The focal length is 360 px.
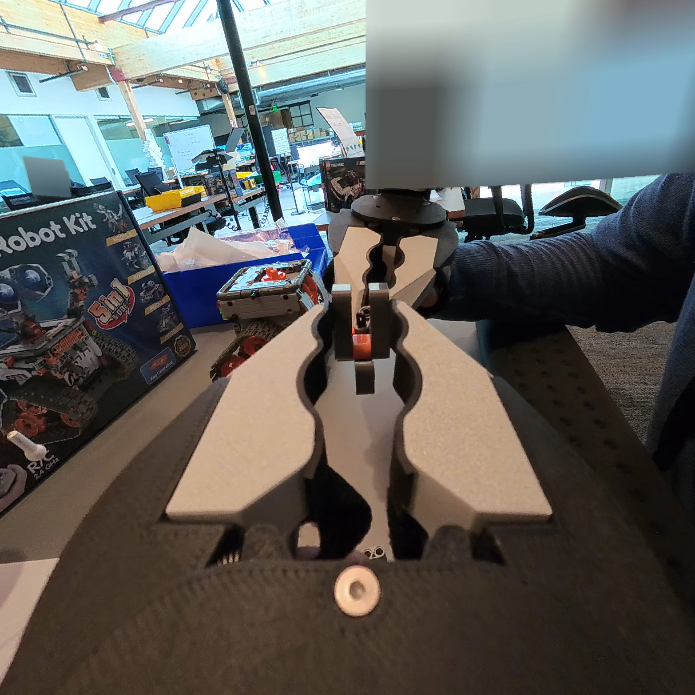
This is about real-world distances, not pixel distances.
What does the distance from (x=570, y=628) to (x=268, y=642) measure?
38 mm

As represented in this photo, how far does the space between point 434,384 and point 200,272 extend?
1.781 feet

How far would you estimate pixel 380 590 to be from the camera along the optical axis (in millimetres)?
50

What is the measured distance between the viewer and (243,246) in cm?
57.6

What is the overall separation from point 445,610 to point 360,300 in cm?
15.6

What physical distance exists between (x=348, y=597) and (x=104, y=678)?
3.0 cm

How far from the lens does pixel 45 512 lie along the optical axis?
0.326 meters

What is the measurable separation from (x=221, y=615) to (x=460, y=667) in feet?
0.100

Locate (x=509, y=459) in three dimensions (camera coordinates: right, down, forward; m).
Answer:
(0.033, 0.022, 0.071)

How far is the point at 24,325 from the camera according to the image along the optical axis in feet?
1.136

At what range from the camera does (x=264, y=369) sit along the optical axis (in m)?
0.098

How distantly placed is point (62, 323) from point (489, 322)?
46.9 centimetres

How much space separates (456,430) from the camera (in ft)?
0.256

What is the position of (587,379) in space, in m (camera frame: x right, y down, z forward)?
(0.220, 0.028, 0.319)

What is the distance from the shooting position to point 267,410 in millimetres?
85

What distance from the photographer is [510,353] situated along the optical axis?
0.374m

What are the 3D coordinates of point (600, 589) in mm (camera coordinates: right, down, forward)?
(38, 36, 52)

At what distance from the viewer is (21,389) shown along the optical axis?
13.53 inches
